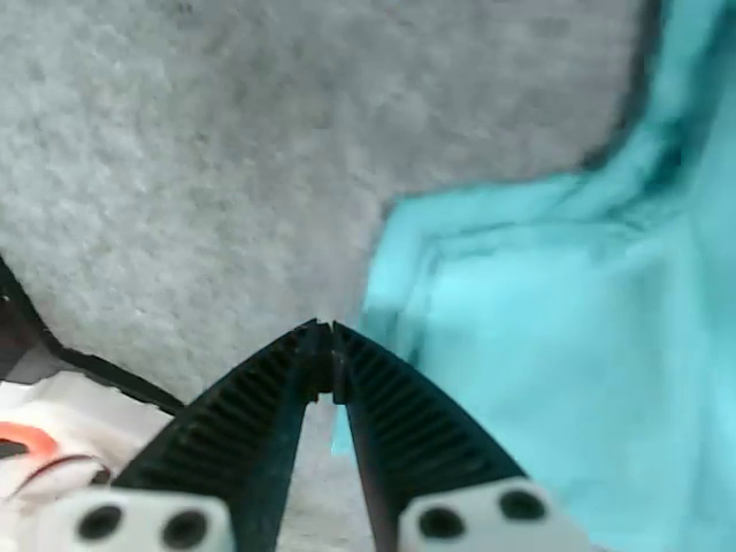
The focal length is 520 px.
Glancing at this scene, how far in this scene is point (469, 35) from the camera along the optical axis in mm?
94

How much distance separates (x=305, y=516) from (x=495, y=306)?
162mm

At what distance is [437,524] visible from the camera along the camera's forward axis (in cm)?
7.6

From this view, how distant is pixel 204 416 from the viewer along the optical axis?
0.097m

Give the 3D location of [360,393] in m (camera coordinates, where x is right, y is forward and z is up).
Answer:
(0.000, 0.107, -0.026)

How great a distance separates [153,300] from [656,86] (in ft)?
0.462

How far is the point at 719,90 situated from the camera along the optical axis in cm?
9.0

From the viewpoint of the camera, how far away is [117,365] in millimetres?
189

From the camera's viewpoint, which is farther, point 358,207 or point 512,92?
point 358,207

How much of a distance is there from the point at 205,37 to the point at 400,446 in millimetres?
87

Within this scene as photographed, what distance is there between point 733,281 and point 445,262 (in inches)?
2.38

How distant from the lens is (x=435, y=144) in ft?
0.358

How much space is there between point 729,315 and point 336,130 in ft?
0.316

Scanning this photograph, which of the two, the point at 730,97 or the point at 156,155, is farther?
the point at 156,155

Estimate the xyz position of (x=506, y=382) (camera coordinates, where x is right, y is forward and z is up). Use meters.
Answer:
(0.039, 0.141, -0.030)

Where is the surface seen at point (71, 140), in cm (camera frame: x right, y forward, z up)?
(-7.0, 12.8, 3.1)

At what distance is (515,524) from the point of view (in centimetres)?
7.3

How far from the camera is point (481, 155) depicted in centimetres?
10.9

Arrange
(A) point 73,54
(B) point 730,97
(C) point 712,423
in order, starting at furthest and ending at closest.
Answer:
(C) point 712,423 > (A) point 73,54 > (B) point 730,97

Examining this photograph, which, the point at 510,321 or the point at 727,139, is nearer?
the point at 727,139

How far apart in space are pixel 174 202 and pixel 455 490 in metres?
0.096

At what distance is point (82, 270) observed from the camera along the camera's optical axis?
159mm

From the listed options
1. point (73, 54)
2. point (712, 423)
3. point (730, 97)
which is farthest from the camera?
point (712, 423)
